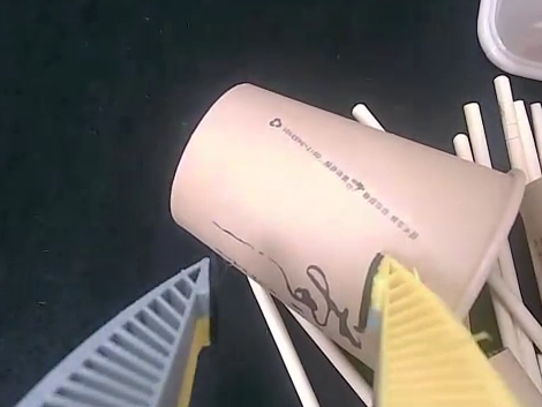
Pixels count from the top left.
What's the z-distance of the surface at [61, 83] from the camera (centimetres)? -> 20 cm
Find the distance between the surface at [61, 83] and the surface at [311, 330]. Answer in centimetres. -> 13 cm
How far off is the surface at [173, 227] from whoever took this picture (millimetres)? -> 194 mm
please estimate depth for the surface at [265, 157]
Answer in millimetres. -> 148 mm
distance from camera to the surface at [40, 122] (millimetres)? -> 195 mm
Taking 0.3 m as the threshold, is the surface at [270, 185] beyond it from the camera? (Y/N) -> N
